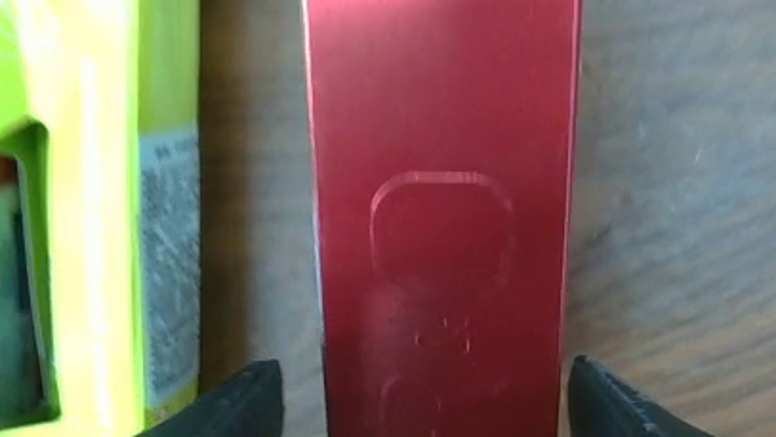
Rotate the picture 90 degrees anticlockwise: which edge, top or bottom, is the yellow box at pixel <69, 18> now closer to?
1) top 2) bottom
2
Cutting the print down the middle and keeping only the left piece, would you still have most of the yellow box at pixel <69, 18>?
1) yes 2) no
1
